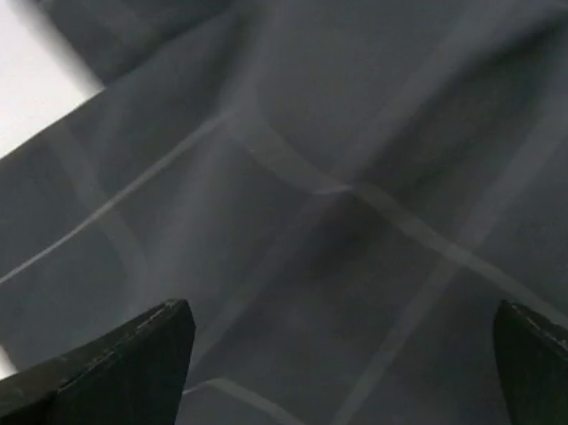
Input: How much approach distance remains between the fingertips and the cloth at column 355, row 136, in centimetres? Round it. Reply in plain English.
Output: Moving straight along its axis, the tool tip reaches the level of the cloth at column 355, row 136 after 9 centimetres.
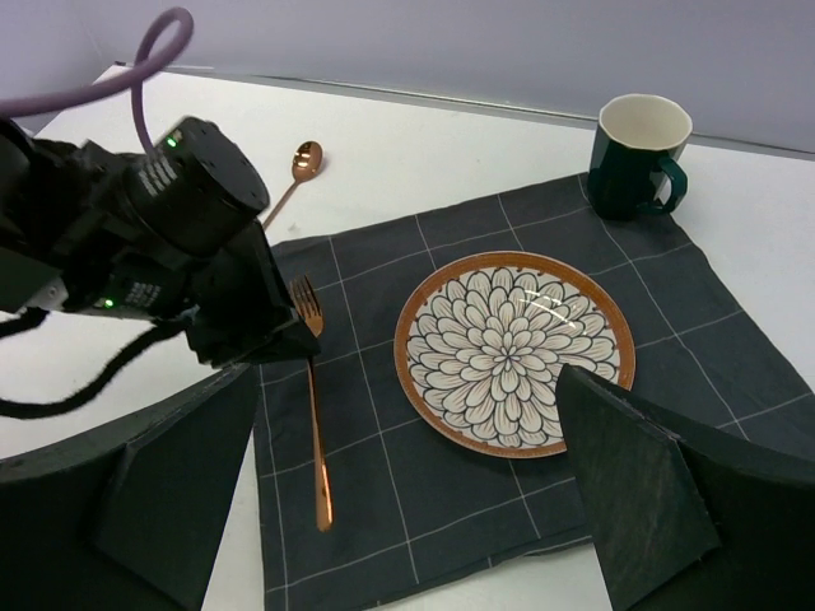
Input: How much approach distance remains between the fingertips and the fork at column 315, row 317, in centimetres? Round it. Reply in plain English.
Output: Moving straight along its axis, the tool tip reaches the level of the fork at column 315, row 317 after 19 centimetres.
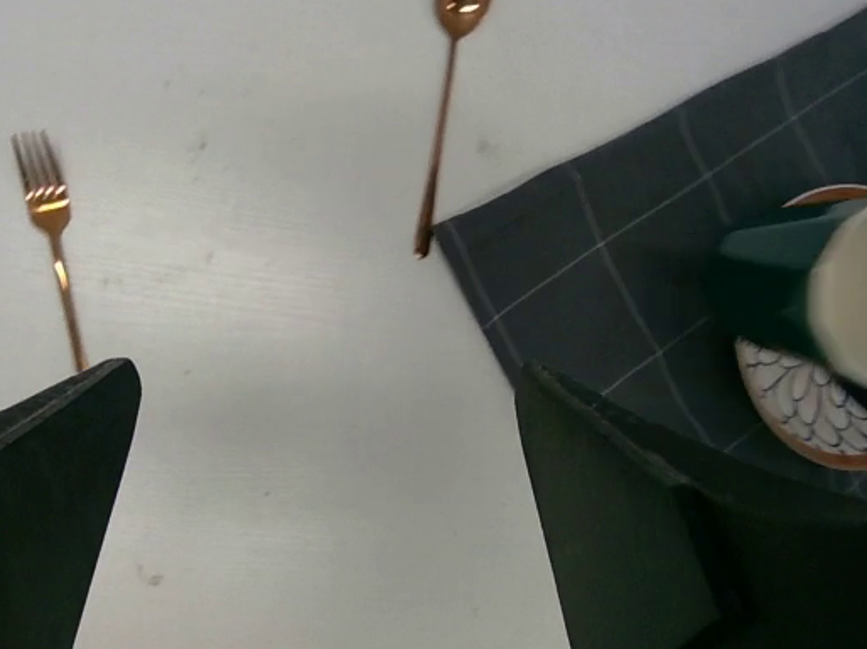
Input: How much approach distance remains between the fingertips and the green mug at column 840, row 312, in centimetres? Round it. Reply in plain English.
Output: Moving straight along its axis, the tool tip reaches the level of the green mug at column 840, row 312 after 11 centimetres.
